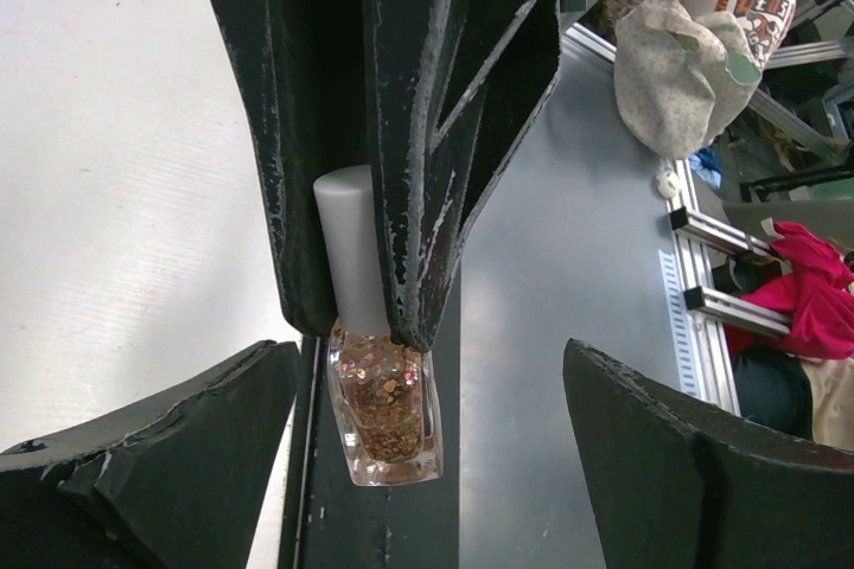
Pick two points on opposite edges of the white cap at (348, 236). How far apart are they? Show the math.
Actual size ≈ 3.2 cm
Opposite edges: (341, 170), (359, 335)
Size in pixels = √((359 − 341)² + (335 − 170)²) = 166 px
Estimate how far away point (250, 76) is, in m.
0.088
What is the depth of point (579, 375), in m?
0.135
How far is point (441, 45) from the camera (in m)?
0.087
